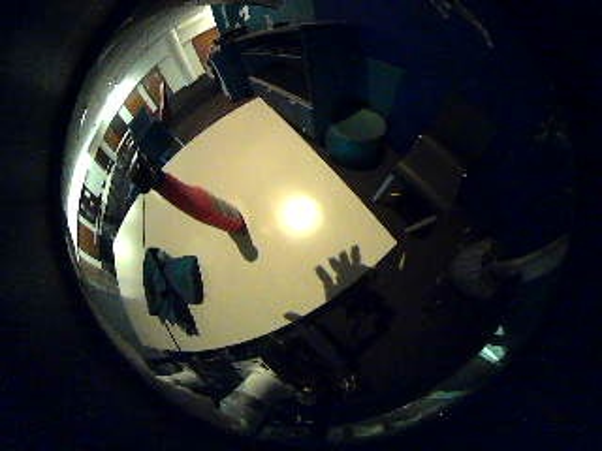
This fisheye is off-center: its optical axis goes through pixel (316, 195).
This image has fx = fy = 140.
camera to pixel (386, 104) distance pls
Use m.
Answer:
1.029m.
Pixel (275, 217) — depth in m?
Answer:
0.333m.
What's the depth of pixel (371, 203) in this frame in m?
Answer:
1.177m.
What distance separates pixel (294, 186) from the camera in m?
Answer:
0.365m.
Quick one: depth of pixel (328, 77) in m?
Answer:
0.856m.
